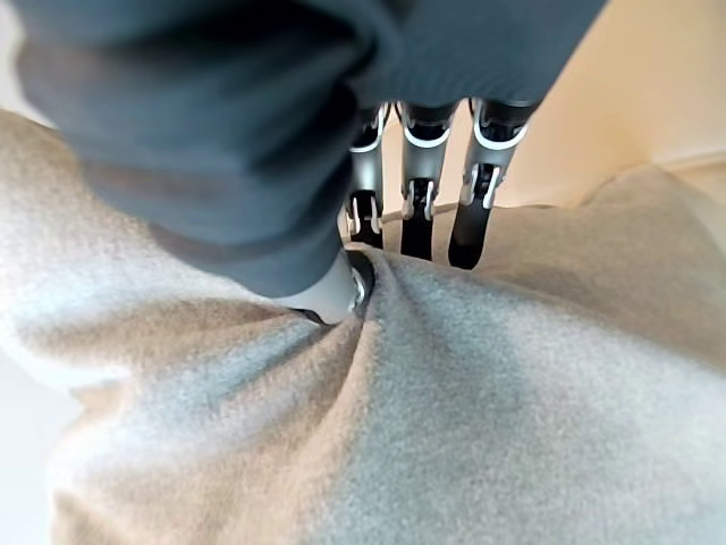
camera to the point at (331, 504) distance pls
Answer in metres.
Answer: Approximately 0.098 m
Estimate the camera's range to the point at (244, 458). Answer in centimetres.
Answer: Approximately 10.5 cm
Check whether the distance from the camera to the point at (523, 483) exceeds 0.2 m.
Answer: Nope
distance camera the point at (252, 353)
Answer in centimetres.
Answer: Approximately 10.3 cm
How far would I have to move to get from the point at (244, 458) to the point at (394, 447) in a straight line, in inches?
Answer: Approximately 1.7 in
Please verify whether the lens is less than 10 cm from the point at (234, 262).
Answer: Yep
